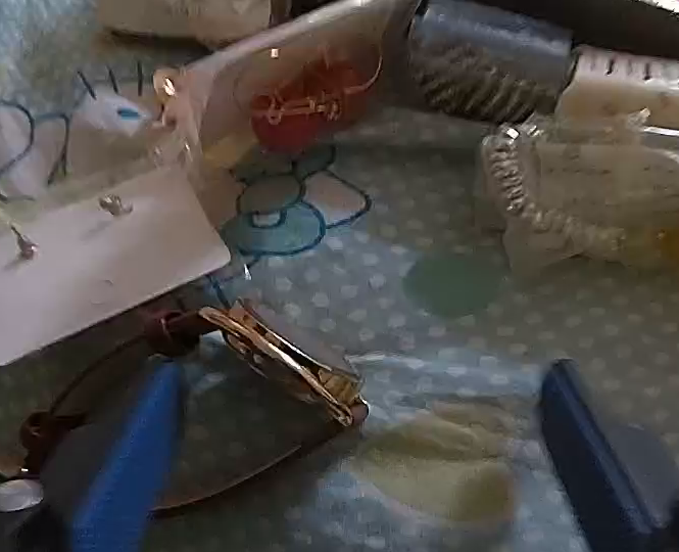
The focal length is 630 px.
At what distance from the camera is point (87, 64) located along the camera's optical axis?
19.1 cm

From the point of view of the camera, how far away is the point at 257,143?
15.8 centimetres

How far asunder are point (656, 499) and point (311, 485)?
0.072m

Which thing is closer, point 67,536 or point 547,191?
point 67,536

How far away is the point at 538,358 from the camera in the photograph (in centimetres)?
13.3

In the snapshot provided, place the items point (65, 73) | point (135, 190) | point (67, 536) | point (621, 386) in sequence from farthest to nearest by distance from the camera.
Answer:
point (65, 73) → point (135, 190) → point (621, 386) → point (67, 536)

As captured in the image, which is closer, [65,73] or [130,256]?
[130,256]

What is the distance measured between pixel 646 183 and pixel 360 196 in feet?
0.230

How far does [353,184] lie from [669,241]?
0.080 metres

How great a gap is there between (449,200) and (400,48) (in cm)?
4.4

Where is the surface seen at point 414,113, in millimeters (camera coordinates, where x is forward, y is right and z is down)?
(163, 20, -43)

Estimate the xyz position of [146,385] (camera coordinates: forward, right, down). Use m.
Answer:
(0.105, -0.034, 0.020)

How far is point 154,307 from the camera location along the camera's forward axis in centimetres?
14.2

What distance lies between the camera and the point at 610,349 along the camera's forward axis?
0.132m

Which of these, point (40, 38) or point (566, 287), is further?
point (40, 38)

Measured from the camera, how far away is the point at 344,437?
0.429 feet

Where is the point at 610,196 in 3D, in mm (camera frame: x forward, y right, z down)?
(133, 62, -17)

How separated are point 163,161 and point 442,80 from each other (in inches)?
3.07

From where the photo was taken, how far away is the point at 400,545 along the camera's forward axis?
4.64 inches

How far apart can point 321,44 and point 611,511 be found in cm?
12.3

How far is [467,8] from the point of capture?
0.503 ft

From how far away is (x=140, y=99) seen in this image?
18.1 centimetres

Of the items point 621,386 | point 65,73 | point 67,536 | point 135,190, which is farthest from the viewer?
point 65,73
